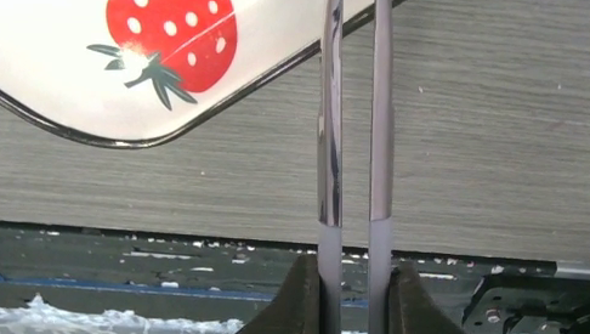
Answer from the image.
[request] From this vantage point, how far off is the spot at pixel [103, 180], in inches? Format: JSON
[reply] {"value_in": 11.1}
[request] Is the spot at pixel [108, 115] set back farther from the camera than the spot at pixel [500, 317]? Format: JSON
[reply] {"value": false}
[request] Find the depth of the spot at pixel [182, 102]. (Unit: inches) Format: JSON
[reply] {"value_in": 8.5}
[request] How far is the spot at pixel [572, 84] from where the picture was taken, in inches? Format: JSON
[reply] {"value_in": 8.0}
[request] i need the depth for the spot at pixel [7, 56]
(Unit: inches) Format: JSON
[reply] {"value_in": 8.4}
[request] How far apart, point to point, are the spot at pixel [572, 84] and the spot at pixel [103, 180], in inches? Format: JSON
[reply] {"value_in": 8.9}
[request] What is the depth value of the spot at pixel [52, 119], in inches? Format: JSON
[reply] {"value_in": 8.8}
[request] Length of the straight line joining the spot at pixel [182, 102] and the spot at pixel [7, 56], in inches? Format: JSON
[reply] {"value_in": 2.5}
